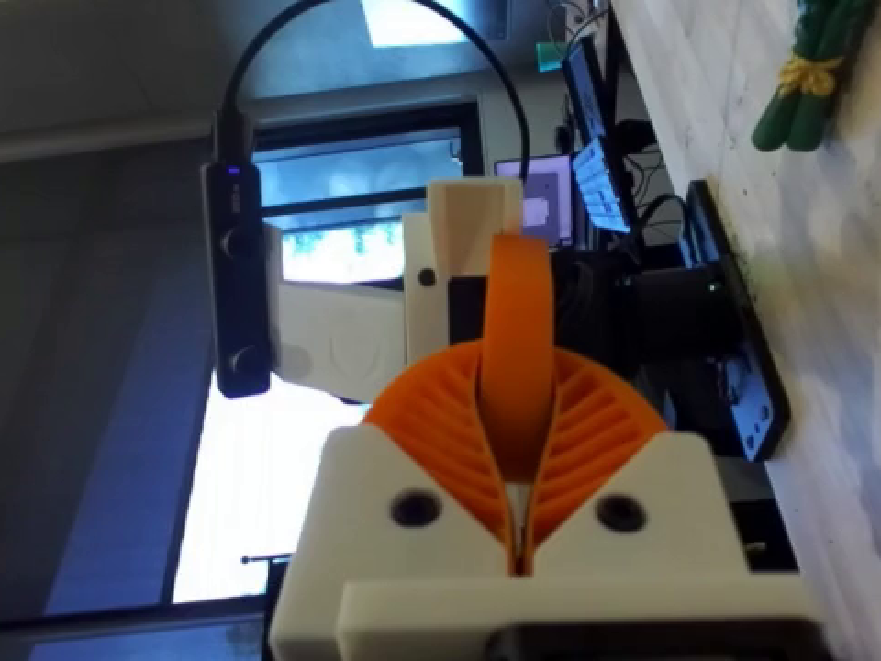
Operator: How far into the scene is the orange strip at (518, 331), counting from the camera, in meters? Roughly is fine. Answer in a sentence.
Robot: The camera is separated from the orange strip at (518, 331) by 0.15 m.
